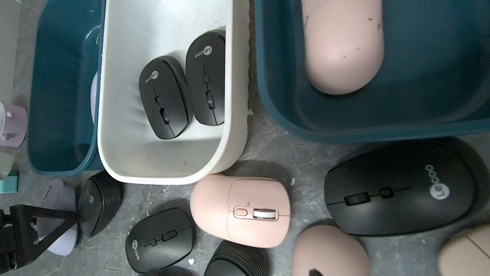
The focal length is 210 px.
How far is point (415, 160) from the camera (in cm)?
14.0
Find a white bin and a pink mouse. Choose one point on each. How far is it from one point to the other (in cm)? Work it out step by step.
White bin: at (166, 5), depth ≈ 28.0 cm
Pink mouse: at (240, 208), depth ≈ 18.6 cm
Difference in the image plane ≈ 24.7 cm
Depth difference = 28.0 - 18.6 = 9.4 cm
Distance = √(difference in the image plane² + depth difference²) = √(24.7² + 9.4²) = 26.4 cm
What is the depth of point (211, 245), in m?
0.23
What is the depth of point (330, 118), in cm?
18.8
